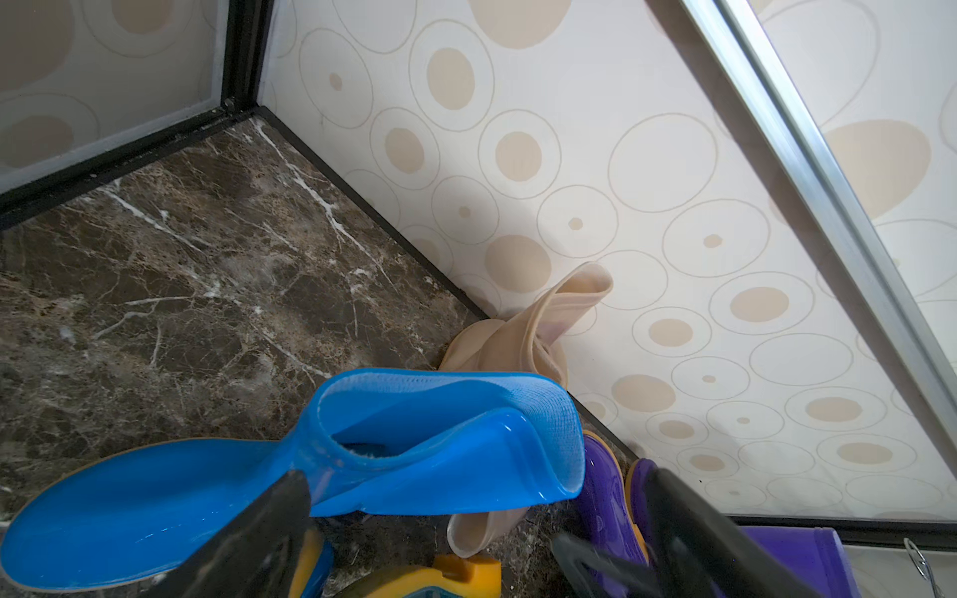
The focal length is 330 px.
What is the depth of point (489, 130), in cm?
40.5
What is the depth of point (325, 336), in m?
0.394
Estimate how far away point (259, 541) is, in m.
0.074
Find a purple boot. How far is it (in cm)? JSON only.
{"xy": [603, 507], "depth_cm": 47.0}
